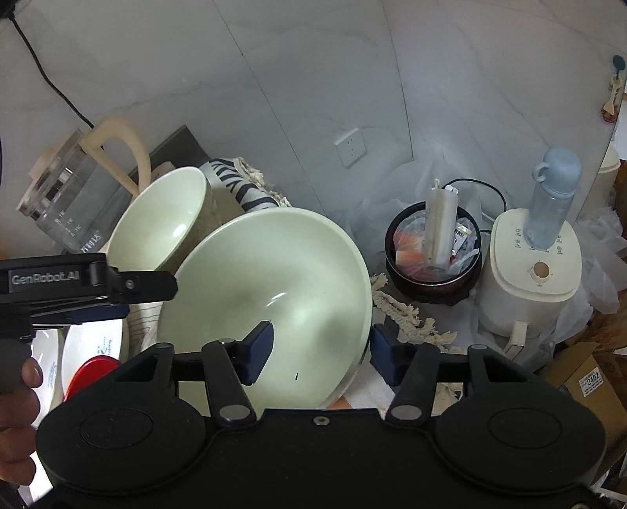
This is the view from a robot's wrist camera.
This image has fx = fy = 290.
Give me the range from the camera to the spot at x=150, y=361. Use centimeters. Approximately 7.6 centimeters
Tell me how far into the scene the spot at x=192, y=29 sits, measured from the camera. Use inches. Approximately 13.7 inches
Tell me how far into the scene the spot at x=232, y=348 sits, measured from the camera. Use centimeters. Approximately 9.4 centimeters
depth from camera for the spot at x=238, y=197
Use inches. Approximately 13.3 inches
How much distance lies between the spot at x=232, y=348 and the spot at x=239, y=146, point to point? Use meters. Approximately 0.551 meters
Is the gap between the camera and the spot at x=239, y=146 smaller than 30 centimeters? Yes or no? No
